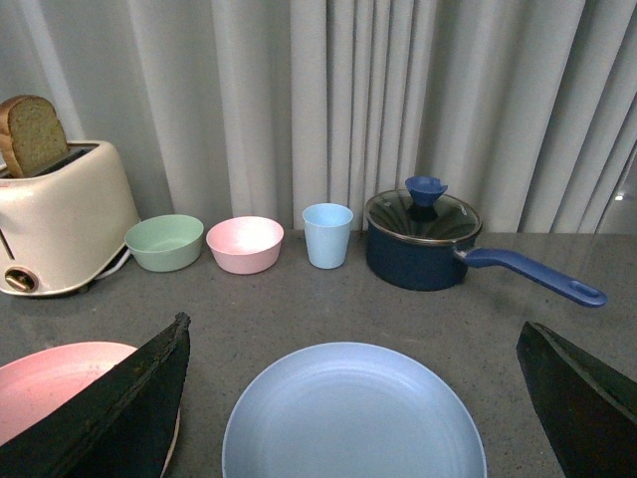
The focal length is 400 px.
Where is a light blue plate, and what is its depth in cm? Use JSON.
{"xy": [353, 418], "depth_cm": 38.3}
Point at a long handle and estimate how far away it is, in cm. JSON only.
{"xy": [537, 274], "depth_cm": 44.5}
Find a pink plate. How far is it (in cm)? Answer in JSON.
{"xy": [51, 382], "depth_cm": 39.9}
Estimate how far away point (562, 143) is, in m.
0.624
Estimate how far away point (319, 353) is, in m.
0.426
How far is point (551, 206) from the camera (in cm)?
68.6
